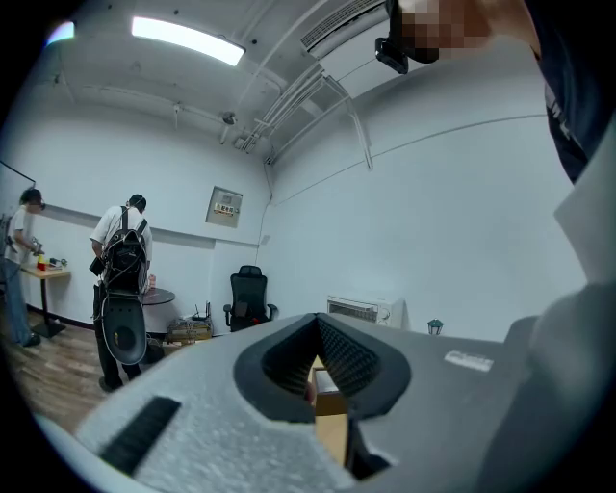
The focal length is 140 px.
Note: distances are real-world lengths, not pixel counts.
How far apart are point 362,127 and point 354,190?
77.8 centimetres

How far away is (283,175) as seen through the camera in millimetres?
2281

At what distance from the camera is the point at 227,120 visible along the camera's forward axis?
1.355m

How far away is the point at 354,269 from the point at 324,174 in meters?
1.097

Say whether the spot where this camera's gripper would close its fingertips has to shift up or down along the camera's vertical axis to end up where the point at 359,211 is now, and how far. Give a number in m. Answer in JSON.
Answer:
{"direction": "up", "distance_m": 0.337}

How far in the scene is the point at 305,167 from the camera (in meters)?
1.848

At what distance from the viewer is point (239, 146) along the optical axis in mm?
2053

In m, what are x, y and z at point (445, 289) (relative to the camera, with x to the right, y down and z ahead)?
(0.779, 0.260, 0.655)

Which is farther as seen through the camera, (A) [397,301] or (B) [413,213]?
(B) [413,213]

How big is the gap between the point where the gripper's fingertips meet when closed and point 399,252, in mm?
981

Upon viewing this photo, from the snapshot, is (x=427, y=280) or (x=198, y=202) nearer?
(x=427, y=280)

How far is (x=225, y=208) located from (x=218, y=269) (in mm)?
908

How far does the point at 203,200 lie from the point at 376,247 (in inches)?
88.81

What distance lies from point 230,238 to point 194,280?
791 mm

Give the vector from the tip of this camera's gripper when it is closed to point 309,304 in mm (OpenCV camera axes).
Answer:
(-33, 553, 1302)

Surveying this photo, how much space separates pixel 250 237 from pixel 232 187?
0.858 m

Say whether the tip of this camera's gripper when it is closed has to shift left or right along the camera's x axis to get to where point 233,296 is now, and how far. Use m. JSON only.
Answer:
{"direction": "left", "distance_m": 1.104}

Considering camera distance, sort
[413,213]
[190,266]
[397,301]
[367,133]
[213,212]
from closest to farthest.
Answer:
[397,301] < [413,213] < [367,133] < [190,266] < [213,212]

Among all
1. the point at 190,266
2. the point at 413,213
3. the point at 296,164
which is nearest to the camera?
the point at 413,213

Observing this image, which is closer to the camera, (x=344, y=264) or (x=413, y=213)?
(x=413, y=213)

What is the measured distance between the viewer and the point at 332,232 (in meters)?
1.351

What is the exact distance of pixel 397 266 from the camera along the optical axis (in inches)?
35.24

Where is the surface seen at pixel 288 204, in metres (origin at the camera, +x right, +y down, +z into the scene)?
(-0.334, -0.575, 2.001)

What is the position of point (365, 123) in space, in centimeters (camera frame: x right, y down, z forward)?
(57.0, -130.0, 123.6)

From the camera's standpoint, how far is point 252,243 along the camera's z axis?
7.229 feet

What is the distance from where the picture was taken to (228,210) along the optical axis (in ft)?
6.553

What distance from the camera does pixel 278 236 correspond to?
6.689 ft
